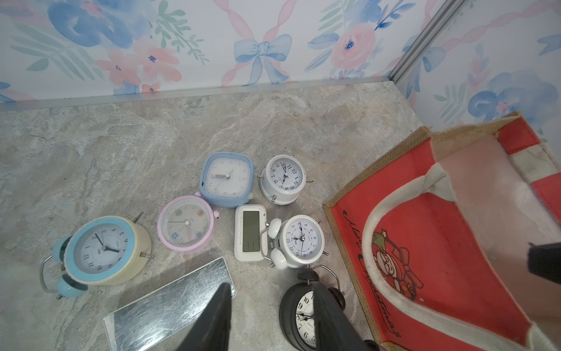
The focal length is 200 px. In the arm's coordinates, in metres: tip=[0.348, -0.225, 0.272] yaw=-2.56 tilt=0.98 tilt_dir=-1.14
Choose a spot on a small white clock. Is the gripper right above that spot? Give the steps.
Small white clock: at (283, 174)
Going straight down, the gripper lands at: (241, 290)
Offset right in the image ≈ 0.063 m
Offset up in the image ≈ 0.186 m
Image right, in the arm's axes = (cos(yaw), sin(yaw)) = (cos(-2.56), sin(-2.56)) = (-0.836, -0.549)
Image up, in the arm's axes = (-sin(yaw), cos(yaw)) = (0.549, -0.836)
Move = offset right * image right + offset up * image up = 0.063 * (-0.836, -0.549) + 0.186 * (0.549, -0.836) = (0.049, -0.190) m
New position = tip + move = (0.348, -0.225) + (0.049, -0.190) = (0.397, -0.415) m
Distance to move = sqrt(0.049^2 + (-0.190)^2) = 0.196 m
Lined up (within 0.02 m)? 0.196 >= 0.02, so no
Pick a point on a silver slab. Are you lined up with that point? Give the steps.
Silver slab: at (152, 317)
Going straight down, the gripper lands at: (241, 290)
Offset right in the image ≈ -0.116 m
Offset up in the image ≈ -0.029 m
Image right, in the arm's axes = (cos(yaw), sin(yaw)) = (cos(-2.56), sin(-2.56)) = (-0.836, -0.549)
Image up, in the arm's axes = (-sin(yaw), cos(yaw)) = (0.549, -0.836)
Move = offset right * image right + offset up * image up = -0.116 * (-0.836, -0.549) + (-0.029) * (0.549, -0.836) = (0.081, 0.088) m
New position = tip + move = (0.348, -0.225) + (0.081, 0.088) = (0.429, -0.137) m
Distance to move = sqrt(0.081^2 + 0.088^2) = 0.120 m
Lined up (within 0.02 m)? 0.120 >= 0.02, so no
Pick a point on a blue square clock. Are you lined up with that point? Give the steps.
Blue square clock: at (228, 173)
Going straight down, the gripper lands at: (241, 290)
Offset right in the image ≈ -0.040 m
Offset up in the image ≈ 0.178 m
Image right, in the arm's axes = (cos(yaw), sin(yaw)) = (cos(-2.56), sin(-2.56)) = (-0.836, -0.549)
Image up, in the arm's axes = (-sin(yaw), cos(yaw)) = (0.549, -0.836)
Move = offset right * image right + offset up * image up = -0.040 * (-0.836, -0.549) + 0.178 * (0.549, -0.836) = (0.131, -0.127) m
New position = tip + move = (0.348, -0.225) + (0.131, -0.127) = (0.479, -0.352) m
Distance to move = sqrt(0.131^2 + (-0.127)^2) = 0.182 m
Lined up (within 0.02 m)? 0.182 >= 0.02, so no
